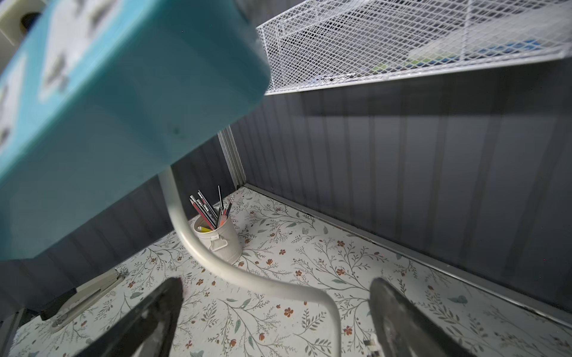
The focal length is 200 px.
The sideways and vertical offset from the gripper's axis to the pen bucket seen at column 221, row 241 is 135mm to the left and 253mm down.
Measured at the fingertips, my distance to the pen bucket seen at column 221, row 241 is 411mm.
